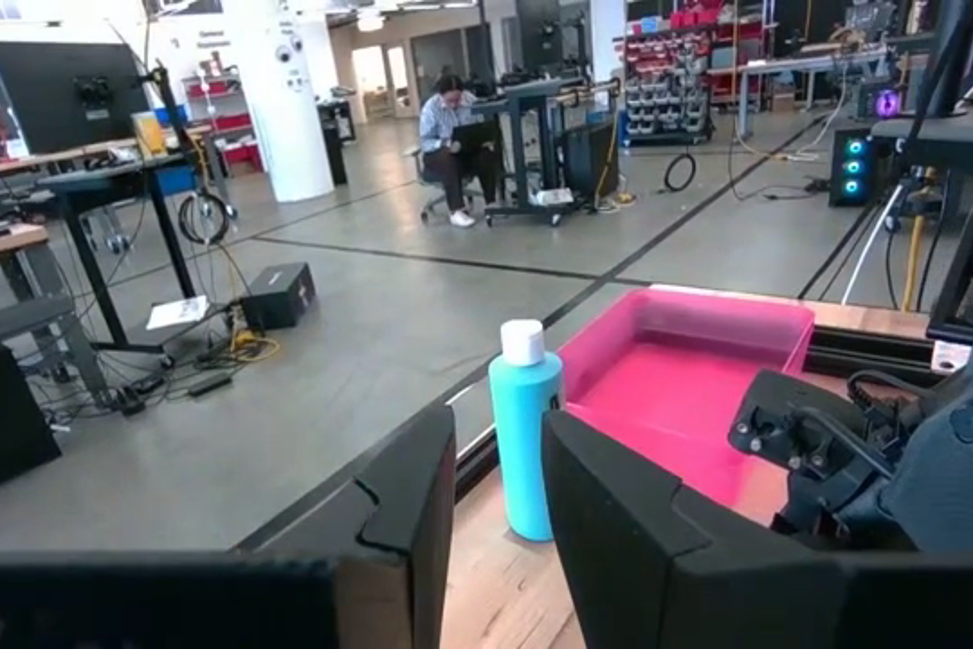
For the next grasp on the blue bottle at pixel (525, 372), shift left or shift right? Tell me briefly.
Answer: I'd say right.
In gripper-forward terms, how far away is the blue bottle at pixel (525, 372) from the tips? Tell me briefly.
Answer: Looks like 9.9 in.
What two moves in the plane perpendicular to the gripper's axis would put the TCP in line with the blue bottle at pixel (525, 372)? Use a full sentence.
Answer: Move the gripper 1.6 in to the right and 3.9 in down.
